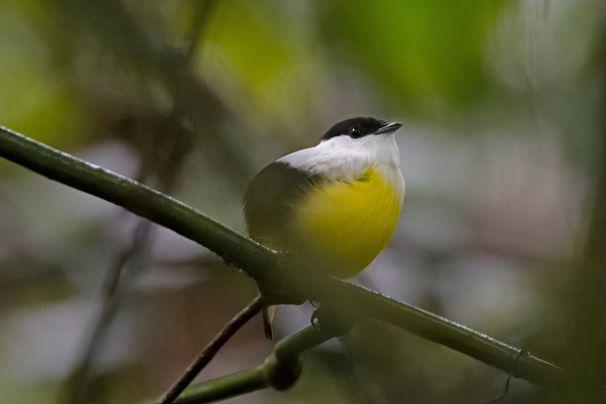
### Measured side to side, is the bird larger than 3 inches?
No.

